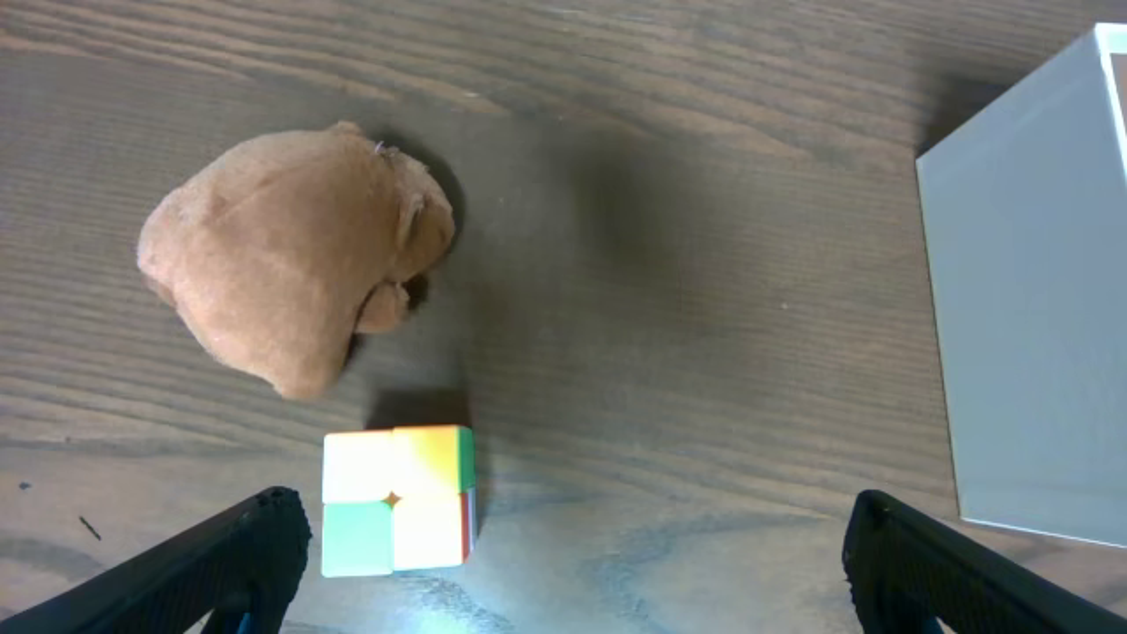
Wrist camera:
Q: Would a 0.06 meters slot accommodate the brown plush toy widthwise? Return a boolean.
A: false
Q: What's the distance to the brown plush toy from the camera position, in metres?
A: 0.190
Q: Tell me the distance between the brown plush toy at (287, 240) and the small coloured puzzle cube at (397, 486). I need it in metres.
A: 0.093
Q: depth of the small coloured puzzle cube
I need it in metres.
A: 0.204
